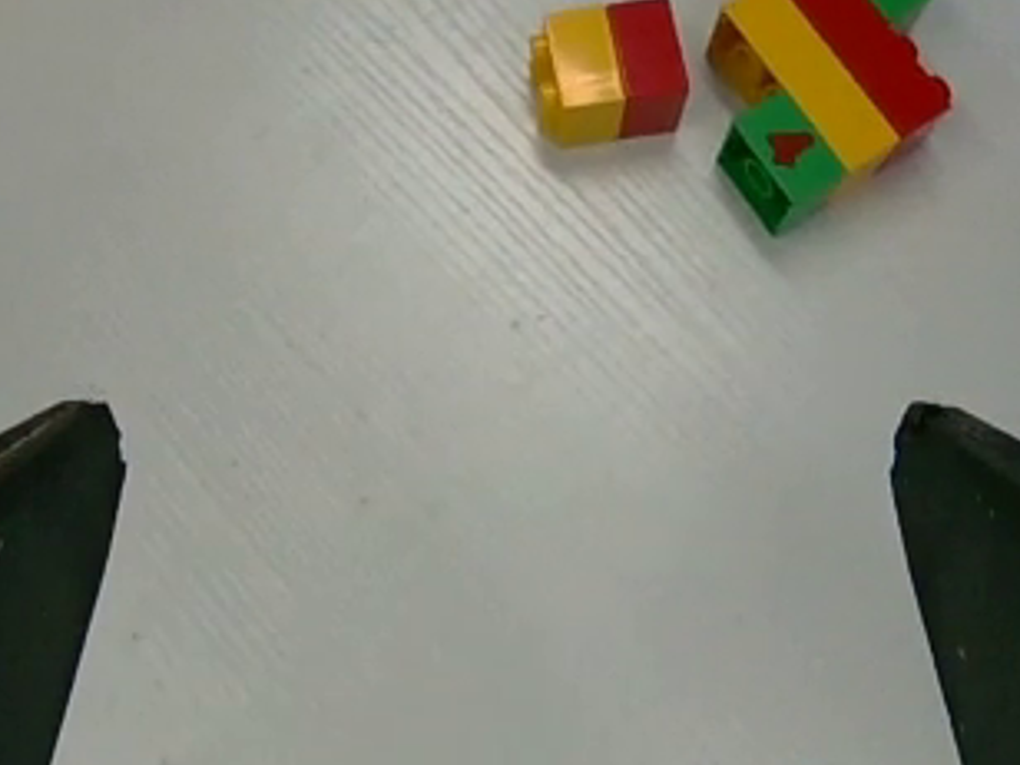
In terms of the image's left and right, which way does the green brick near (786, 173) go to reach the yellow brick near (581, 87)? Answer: left
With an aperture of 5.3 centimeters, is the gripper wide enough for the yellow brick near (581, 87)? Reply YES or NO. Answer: YES
